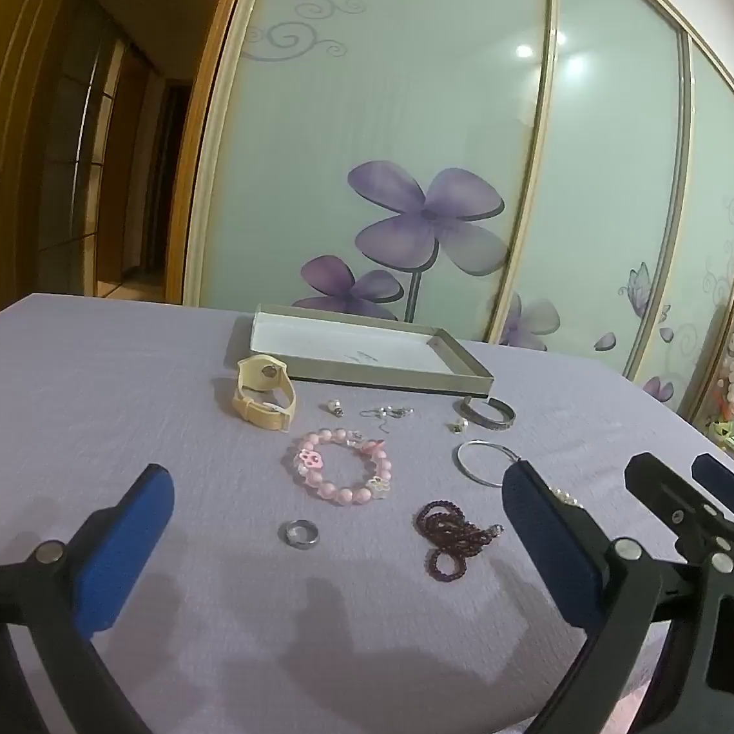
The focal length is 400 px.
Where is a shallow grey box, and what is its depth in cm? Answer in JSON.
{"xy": [321, 346], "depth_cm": 52.8}
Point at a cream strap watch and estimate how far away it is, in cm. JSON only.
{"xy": [261, 372], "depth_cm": 37.2}
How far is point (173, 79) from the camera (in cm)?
276.7
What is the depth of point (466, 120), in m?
0.831
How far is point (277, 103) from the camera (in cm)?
75.2
